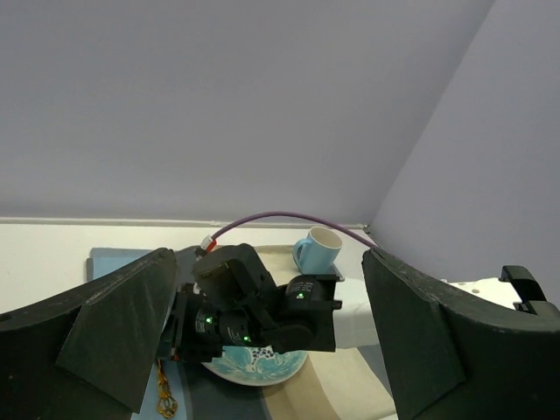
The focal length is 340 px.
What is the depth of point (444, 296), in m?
0.09
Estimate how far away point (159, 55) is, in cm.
60.4
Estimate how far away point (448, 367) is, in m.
0.08
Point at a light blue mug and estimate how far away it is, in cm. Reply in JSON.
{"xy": [316, 253], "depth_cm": 75.7}
